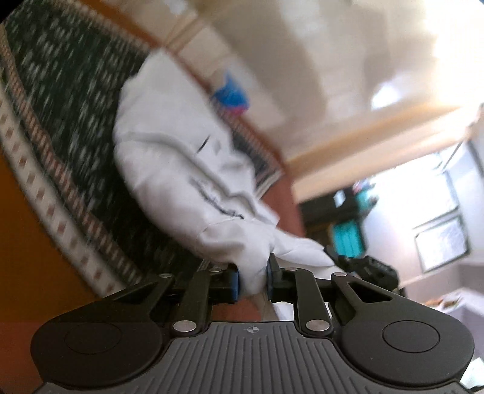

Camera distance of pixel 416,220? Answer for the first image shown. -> 1819 mm
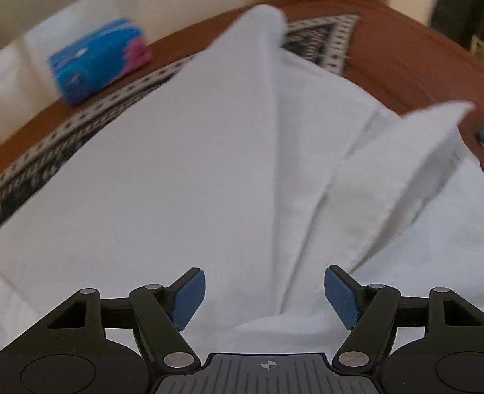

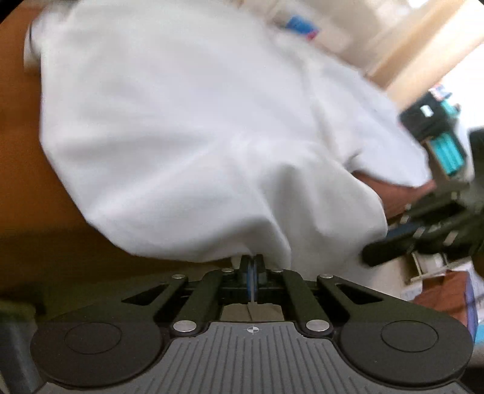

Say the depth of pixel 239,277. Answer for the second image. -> 187 mm
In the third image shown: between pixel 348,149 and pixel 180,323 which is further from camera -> pixel 348,149
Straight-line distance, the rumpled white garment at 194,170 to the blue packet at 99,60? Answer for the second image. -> 217 mm
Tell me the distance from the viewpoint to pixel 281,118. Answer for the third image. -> 224 mm
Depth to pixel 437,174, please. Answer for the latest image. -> 1322 mm
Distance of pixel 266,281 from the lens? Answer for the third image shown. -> 101 mm
